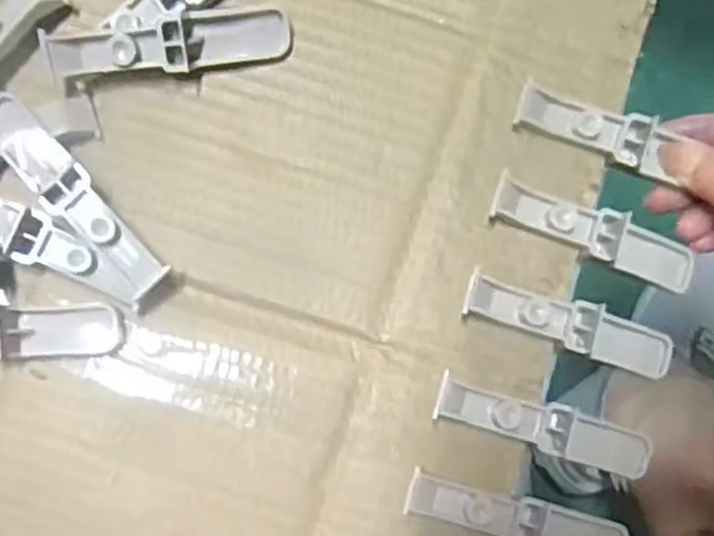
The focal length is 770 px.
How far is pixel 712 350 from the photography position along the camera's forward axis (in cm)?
55.3

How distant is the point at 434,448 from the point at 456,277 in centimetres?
7.2

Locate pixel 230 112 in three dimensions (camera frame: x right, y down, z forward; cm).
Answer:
(-5.5, -6.4, 33.6)

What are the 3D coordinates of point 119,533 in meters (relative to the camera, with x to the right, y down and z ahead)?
(-0.100, 0.111, 0.302)

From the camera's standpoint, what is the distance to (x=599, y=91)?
35.3 cm

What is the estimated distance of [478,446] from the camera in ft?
1.026

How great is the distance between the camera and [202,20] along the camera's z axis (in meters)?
0.330

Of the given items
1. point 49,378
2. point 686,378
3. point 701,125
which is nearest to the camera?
point 49,378

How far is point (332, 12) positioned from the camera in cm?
34.8

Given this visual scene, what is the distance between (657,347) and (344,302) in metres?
0.140

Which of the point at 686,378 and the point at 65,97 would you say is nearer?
the point at 65,97

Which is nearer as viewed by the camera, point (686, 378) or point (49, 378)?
point (49, 378)

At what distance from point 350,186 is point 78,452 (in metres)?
0.159

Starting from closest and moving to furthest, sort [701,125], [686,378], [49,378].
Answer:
1. [49,378]
2. [701,125]
3. [686,378]

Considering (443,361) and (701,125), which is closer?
(443,361)

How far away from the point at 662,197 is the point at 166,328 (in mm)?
222

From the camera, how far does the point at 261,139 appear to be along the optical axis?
334 mm

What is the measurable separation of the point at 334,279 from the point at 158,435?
0.098 metres

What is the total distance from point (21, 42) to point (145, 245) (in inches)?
4.02

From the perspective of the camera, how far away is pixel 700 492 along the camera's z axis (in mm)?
436

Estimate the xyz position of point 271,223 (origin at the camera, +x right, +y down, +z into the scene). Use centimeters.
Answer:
(-3.7, -1.7, 32.6)

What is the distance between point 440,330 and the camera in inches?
12.81

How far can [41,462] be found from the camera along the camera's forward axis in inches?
11.95
